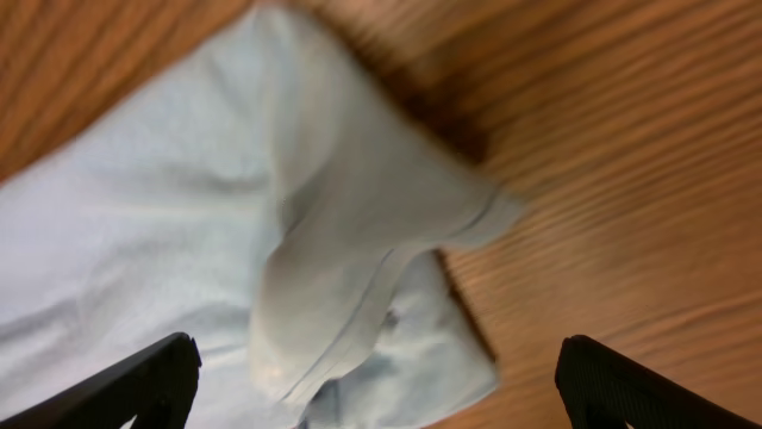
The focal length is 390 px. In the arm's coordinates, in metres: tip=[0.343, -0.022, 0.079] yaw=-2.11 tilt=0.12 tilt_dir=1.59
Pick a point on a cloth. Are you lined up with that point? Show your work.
Cloth: at (226, 221)
Spot straight below the gripper: (397, 209)
Offset right in the picture ≈ -0.083 m
Offset up in the picture ≈ -0.017 m
Picture right, in the arm's axes = (cos(yaw), sin(yaw)) = (cos(-2.11), sin(-2.11)) = (-0.513, -0.858)
Picture up, in the arm's axes = (-sin(yaw), cos(yaw)) = (0.858, -0.513)
Move = offset right × picture right + offset up × picture up = -0.083 × (-0.513, -0.858) + (-0.017) × (0.858, -0.513) = (0.028, 0.080) m
Target = tip + move = (0.343, -0.022) + (0.028, 0.080) = (0.371, 0.058) m
Distance to move = √(0.028² + 0.080²) = 0.085 m
Lined up (within 0.02 m)? 0.085 ≥ 0.02, so no
